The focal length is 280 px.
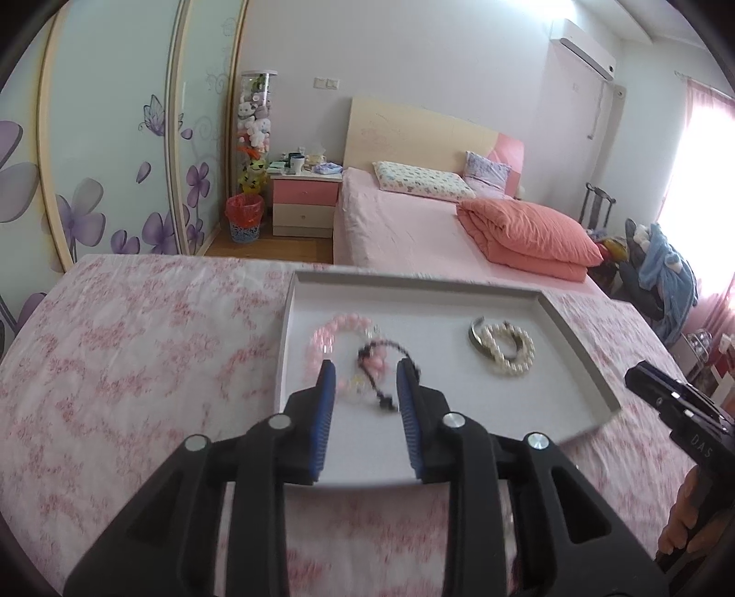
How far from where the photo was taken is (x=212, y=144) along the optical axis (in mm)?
1433

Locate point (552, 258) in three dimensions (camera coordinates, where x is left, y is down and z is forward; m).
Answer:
(-0.867, -0.191, 1.097)

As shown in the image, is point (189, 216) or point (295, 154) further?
point (295, 154)

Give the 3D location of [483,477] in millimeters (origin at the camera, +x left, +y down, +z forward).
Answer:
(-28, 42, 53)

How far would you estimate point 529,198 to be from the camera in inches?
89.33

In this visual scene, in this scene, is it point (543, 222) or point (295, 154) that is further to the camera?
point (295, 154)

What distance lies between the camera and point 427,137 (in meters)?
1.819

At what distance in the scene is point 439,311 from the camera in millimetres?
318

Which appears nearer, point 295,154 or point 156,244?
point 156,244

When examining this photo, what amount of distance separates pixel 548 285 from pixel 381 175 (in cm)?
118.7

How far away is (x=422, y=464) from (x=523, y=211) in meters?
1.368

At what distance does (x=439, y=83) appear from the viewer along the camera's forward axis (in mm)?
1610

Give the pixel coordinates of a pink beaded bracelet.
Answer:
[331, 342]

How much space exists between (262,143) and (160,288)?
69.79 inches

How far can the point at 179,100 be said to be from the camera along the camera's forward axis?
872mm

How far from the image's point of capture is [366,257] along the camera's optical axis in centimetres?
100.9

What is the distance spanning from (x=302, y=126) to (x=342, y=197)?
2.361 feet

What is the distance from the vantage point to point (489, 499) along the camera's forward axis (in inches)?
1.83

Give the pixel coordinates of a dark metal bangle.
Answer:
(475, 339)
